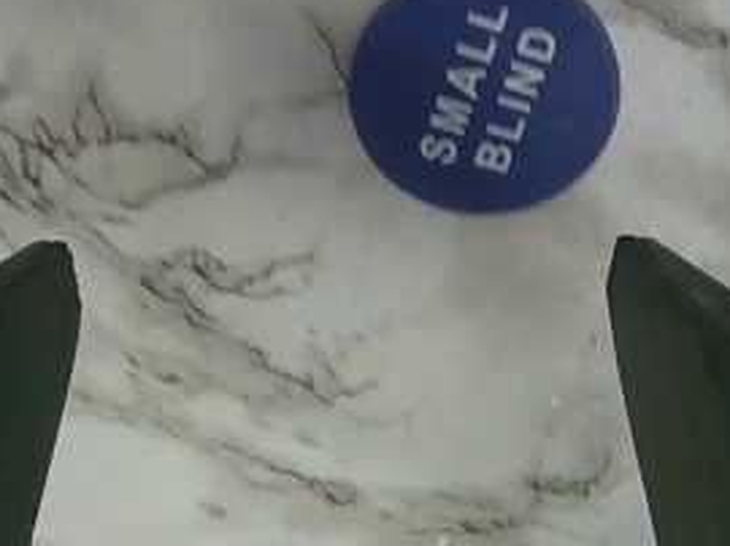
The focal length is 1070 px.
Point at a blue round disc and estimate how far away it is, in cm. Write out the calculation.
Pixel: (482, 74)
Opposite edges: (350, 86), (620, 86)
Size in pixels = 620 − 350 = 270 px
Real size ≈ 4.8 cm
Distance = focal length × real size / size in pixels = 1070 × 4.8 / 270 = 19.0 cm
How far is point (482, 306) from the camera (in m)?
0.209
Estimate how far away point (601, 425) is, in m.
0.218
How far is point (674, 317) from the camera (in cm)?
11.5
